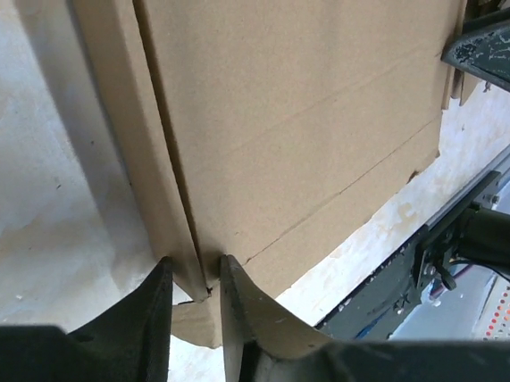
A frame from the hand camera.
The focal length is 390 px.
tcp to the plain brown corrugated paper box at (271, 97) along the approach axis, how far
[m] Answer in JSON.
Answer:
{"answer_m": 0.044}
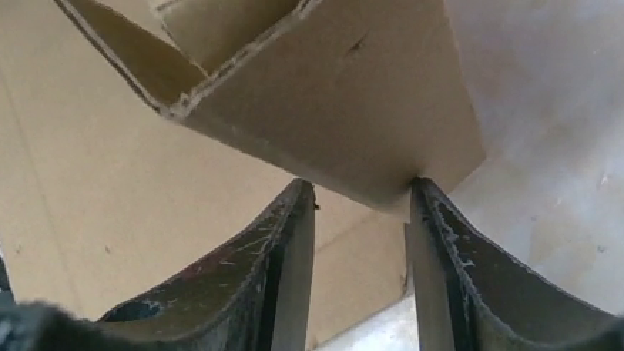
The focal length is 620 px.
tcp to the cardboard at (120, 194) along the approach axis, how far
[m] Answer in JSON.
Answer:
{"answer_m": 0.048}
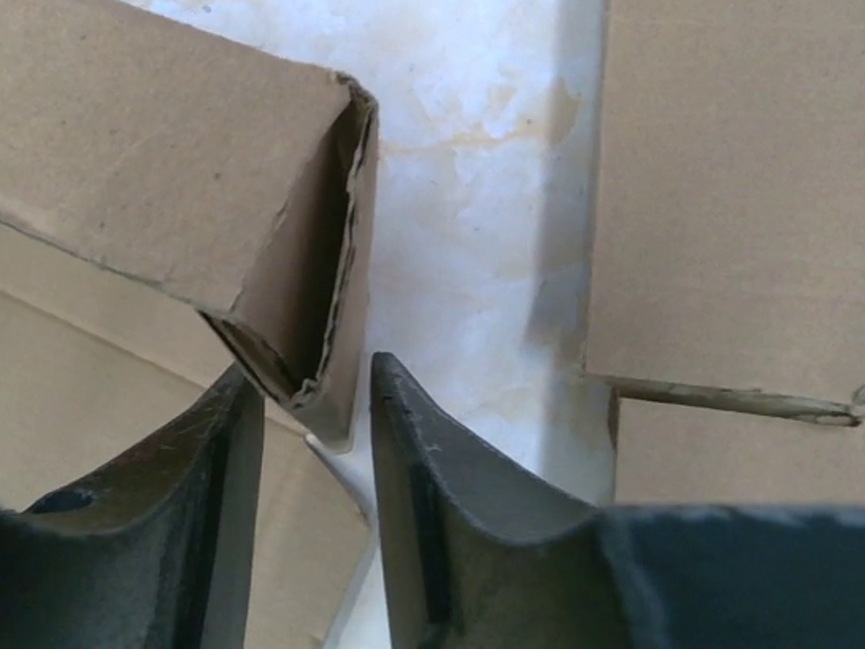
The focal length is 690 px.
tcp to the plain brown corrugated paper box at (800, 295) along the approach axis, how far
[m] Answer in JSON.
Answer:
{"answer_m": 0.013}
